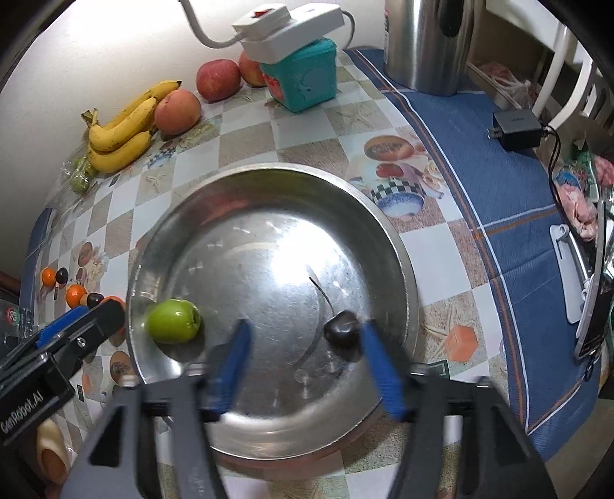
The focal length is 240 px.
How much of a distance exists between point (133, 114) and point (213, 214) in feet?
0.828

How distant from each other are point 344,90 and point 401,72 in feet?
0.313

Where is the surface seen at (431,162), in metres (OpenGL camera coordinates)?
(0.125, 0.101, -0.194)

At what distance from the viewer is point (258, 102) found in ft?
0.870

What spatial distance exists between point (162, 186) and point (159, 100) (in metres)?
0.166

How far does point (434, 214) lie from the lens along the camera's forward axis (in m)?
0.179

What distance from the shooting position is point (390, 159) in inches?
7.92

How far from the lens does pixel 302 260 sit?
185 millimetres

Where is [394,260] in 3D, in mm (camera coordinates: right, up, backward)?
(57, 3, -144)

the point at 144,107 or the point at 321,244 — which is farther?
the point at 144,107

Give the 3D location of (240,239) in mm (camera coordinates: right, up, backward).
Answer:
(-57, 21, -199)

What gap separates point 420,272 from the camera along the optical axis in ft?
0.547

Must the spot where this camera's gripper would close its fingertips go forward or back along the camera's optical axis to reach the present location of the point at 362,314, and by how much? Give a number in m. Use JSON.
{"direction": "forward", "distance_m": 0.034}

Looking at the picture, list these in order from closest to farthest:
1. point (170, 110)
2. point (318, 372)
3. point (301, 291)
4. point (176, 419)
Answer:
point (176, 419) → point (318, 372) → point (301, 291) → point (170, 110)

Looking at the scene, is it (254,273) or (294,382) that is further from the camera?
(254,273)

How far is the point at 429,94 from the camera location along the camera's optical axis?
0.760ft

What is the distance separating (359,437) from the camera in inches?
5.38

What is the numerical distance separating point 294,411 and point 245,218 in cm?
16.5

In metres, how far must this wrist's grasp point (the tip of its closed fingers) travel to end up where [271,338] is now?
0.053

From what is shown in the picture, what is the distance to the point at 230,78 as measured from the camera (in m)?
0.254

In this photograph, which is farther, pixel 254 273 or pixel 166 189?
pixel 166 189

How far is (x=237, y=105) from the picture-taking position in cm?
27.1

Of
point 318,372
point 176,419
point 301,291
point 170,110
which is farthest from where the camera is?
point 170,110

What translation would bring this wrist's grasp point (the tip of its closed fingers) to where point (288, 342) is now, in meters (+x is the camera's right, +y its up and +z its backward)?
(-0.014, -0.022, -0.039)

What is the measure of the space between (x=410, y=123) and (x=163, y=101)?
33.3 cm

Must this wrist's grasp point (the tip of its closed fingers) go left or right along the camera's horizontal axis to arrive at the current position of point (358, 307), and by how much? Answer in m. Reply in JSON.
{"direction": "right", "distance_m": 0.037}

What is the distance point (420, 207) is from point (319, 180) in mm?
91
